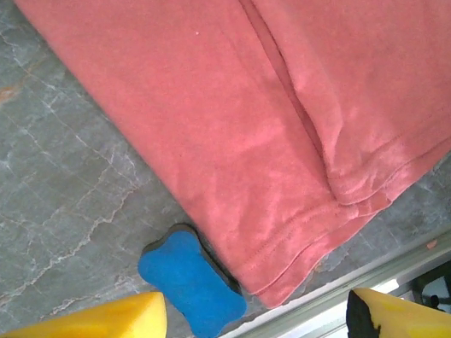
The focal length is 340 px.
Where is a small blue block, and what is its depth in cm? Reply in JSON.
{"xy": [191, 281], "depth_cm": 19.6}
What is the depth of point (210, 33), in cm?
19.3
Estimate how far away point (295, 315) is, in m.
0.239
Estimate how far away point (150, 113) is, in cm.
19.4
